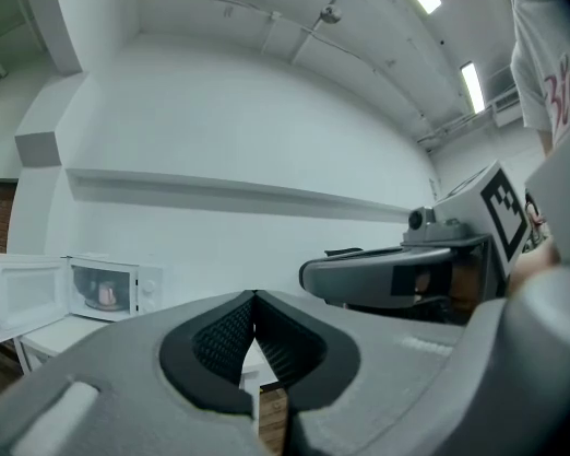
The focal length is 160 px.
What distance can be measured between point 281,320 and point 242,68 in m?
1.815

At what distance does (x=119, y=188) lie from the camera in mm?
687

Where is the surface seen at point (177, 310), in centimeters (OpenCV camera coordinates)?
(-5.5, 4.6, 7.3)

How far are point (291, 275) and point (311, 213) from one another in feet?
1.676

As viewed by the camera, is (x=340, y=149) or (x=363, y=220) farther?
(x=363, y=220)

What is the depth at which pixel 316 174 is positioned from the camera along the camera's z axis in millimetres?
1216

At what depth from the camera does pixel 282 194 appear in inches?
47.06

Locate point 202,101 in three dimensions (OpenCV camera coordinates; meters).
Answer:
(-0.549, -0.882, 0.850)

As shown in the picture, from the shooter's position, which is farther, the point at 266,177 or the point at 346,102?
the point at 346,102

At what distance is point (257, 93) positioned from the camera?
1083 mm

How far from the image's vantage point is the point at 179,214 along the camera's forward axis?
0.869 meters

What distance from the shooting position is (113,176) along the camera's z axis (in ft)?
2.051

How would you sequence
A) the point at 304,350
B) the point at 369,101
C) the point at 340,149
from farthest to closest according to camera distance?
the point at 369,101, the point at 340,149, the point at 304,350

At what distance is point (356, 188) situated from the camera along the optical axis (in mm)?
1433

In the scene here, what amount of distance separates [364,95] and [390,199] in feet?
5.427

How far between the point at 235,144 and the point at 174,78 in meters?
0.779

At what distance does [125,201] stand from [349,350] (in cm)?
119.1

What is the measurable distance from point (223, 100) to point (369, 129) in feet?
5.997

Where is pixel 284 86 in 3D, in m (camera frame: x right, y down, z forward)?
(0.043, -1.332, 1.249)

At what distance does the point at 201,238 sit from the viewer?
922 mm

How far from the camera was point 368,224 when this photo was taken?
1.702 meters

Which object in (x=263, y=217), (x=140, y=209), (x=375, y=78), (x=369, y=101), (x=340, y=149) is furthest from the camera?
(x=369, y=101)

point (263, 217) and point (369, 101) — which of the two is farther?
point (369, 101)
